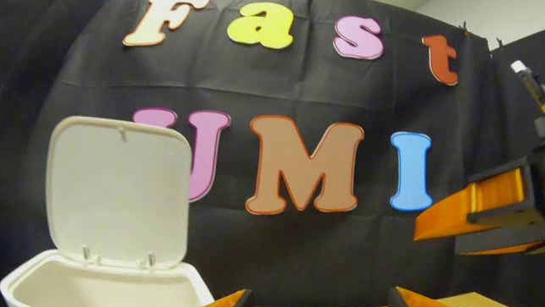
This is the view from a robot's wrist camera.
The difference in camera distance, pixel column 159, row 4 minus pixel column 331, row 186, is 12.2 centimeters.
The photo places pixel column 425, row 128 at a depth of 73.7 centimeters.
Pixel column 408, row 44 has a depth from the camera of 81.7 centimeters.
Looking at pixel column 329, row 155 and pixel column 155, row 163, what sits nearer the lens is pixel column 155, row 163.
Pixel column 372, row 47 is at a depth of 80.2 centimeters.
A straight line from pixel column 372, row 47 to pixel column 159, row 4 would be 84.2 centimeters long.
